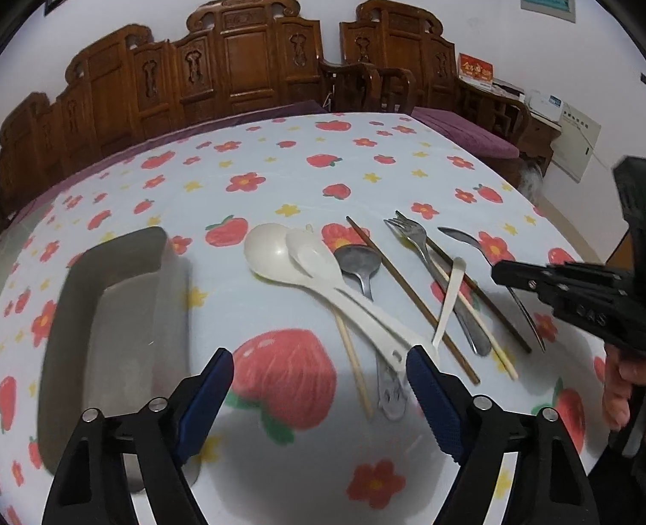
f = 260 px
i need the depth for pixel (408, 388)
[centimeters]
16.1 cm.
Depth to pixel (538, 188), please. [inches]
48.2 in.
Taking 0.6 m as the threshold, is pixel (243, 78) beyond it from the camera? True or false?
True.
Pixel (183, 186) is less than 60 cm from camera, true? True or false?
True.
